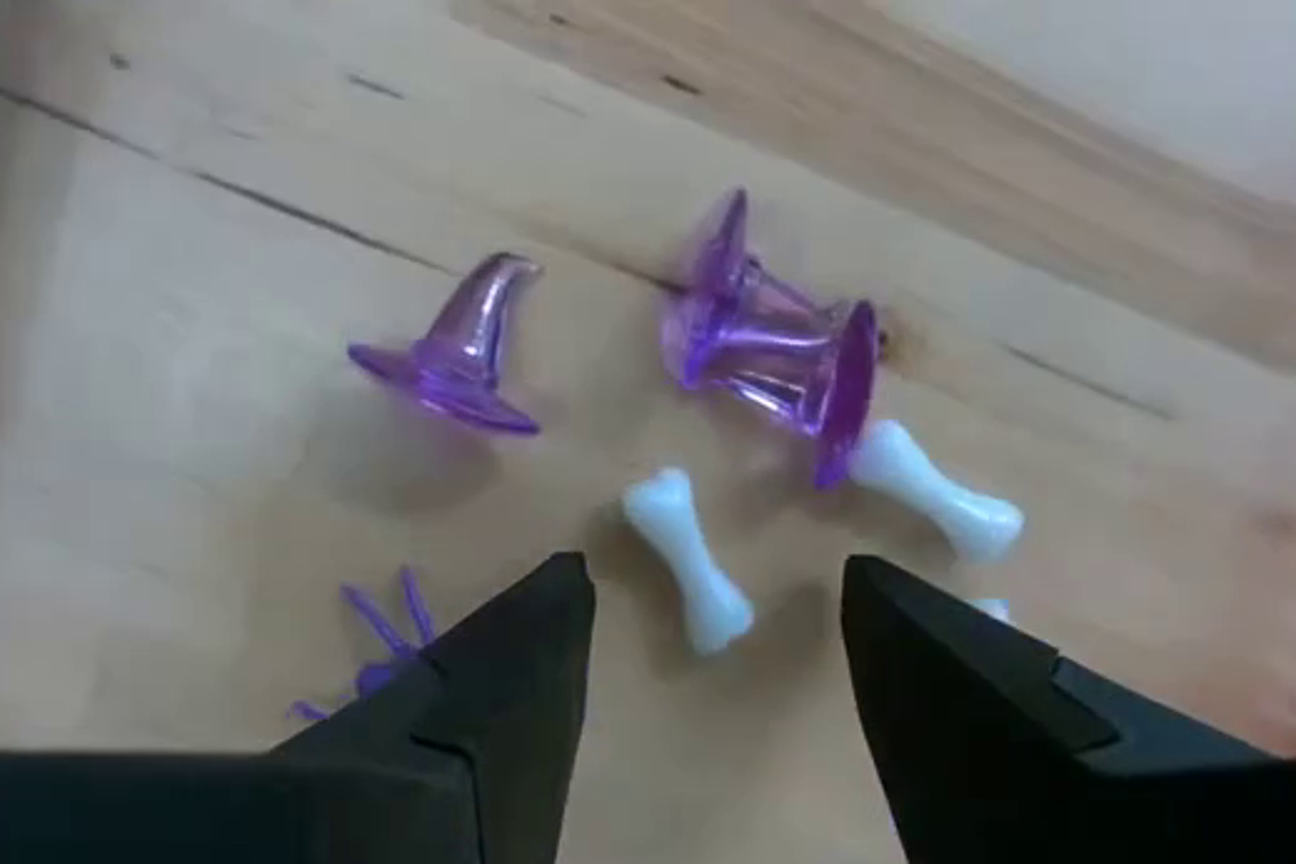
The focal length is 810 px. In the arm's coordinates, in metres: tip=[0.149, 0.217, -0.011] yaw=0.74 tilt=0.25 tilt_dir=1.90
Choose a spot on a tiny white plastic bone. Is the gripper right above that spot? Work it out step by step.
Tiny white plastic bone: pixel (657, 500)
Spot straight below the gripper: (729, 596)
Offset right in the image ≈ -0.009 m
Offset up in the image ≈ 0.014 m
Image right, in the arm's axes = (cos(yaw), sin(yaw)) = (cos(0.74), sin(0.74)) = (0.738, 0.674)
Image up, in the arm's axes = (-sin(yaw), cos(yaw)) = (-0.674, 0.738)
Move = offset right × image right + offset up × image up = -0.009 × (0.738, 0.674) + 0.014 × (-0.674, 0.738) = (-0.016, 0.004) m
Goal = tip + move = (0.149, 0.217) + (-0.016, 0.004) = (0.133, 0.221) m
Distance to move = √((-0.016)² + 0.004²) = 0.016 m
Lined up (within 0.02 m)? 0.016 < 0.02, so yes
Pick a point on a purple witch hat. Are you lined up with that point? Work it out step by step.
Purple witch hat: pixel (752, 340)
Spot straight below the gripper: (729, 596)
Offset right in the image ≈ 0.003 m
Offset up in the image ≈ 0.034 m
Image right, in the arm's axes = (cos(yaw), sin(yaw)) = (cos(0.74), sin(0.74)) = (0.738, 0.674)
Image up, in the arm's axes = (-sin(yaw), cos(yaw)) = (-0.674, 0.738)
Move = offset right × image right + offset up × image up = 0.003 × (0.738, 0.674) + 0.034 × (-0.674, 0.738) = (-0.021, 0.027) m
Goal = tip + move = (0.149, 0.217) + (-0.021, 0.027) = (0.128, 0.244) m
Distance to move = √((-0.021)² + 0.027²) = 0.034 m
Lined up (within 0.02 m)? 0.034 ≥ 0.02, so no
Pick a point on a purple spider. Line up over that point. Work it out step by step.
Purple spider: pixel (363, 608)
Spot straight below the gripper: (729, 596)
Offset right in the image ≈ -0.047 m
Offset up in the image ≈ 0.000 m
Image right, in the arm's axes = (cos(yaw), sin(yaw)) = (cos(0.74), sin(0.74)) = (0.738, 0.674)
Image up, in the arm's axes = (-sin(yaw), cos(yaw)) = (-0.674, 0.738)
Move = offset right × image right + offset up × image up = -0.047 × (0.738, 0.674) + 0.000 × (-0.674, 0.738) = (-0.035, -0.032) m
Goal = tip + move = (0.149, 0.217) + (-0.035, -0.032) = (0.114, 0.185) m
Distance to move = √((-0.035)² + (-0.032)²) = 0.047 m
Lined up before moving (within 0.02 m)? 0.047 ≥ 0.02, so no
